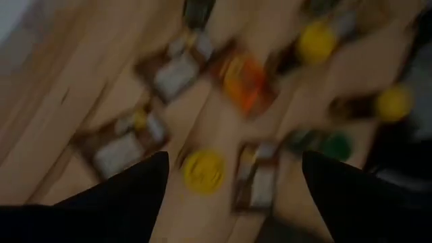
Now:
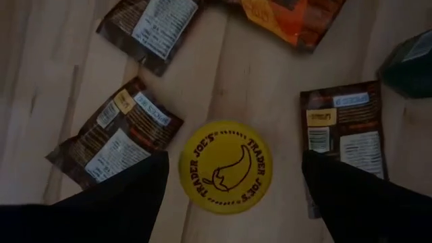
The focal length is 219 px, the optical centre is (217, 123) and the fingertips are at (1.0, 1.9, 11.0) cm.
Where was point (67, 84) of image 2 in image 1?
[96, 93]
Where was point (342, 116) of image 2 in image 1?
[259, 158]
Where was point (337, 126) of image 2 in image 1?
[255, 163]
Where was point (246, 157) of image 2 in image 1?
[213, 172]
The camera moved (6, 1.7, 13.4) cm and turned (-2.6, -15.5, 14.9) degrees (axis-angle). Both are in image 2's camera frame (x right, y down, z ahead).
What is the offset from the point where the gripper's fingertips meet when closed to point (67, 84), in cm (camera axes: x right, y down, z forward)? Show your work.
In image 1: (96, 93)
Lens distortion: small
With the camera's turn undone = (96, 93) rotated by (2.6, 15.5, -14.9) degrees = (160, 108)
Parallax in x = 160 - 67 = 93 px
Pixels from centre = 160 - 217 = -57 px
Depth = (focal length * move right - pixels from centre * move ahead) / parallax = (219 * 6 - (-57) * 13.4) / 93 = (1314 - (-763.8)) / 93 = 2077.8 / 93 = 22.3 cm
Right of the camera ~ -15.5 cm
Down from the camera ~ -4.1 cm
From the fingertips = (right, down, depth) - fingertips = (-15.5, -4.1, 22.3) - (1.0, 1.9, 11.0) = (-16.5, -6.0, 11.3) cm
Between the fingers? no
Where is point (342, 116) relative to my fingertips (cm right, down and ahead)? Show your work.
In image 1: (259, 158)
Lens distortion: small, but there's too little parallax to triangulate reliably
Estimated depth ~ 19.6 cm
Right of the camera = (x - centre x) * depth / focal length = (342 - 217) * 19.6 / 219 = 11.2 cm
Down from the camera = (y - centre y) * depth / focal length = (116 - 123) * 19.6 / 219 = -0.6 cm
From the fingertips = (right, down, depth) - fingertips = (11.2, -0.6, 19.6) - (1.0, 1.9, 11.0) = (10.2, -2.5, 8.6) cm
Between the fingers? no
